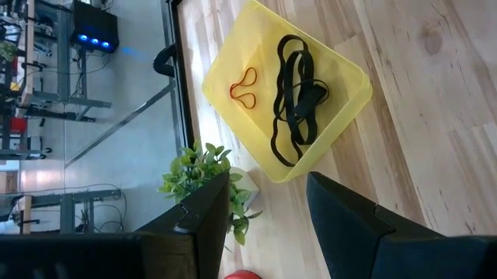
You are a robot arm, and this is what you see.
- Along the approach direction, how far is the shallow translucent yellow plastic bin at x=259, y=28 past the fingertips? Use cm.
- The shallow translucent yellow plastic bin at x=259, y=28 is 39.5 cm ahead.
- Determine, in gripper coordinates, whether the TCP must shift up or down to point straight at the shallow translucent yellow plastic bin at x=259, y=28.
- For pointing at the shallow translucent yellow plastic bin at x=259, y=28, the required vertical shift in the end effector's frame is up.
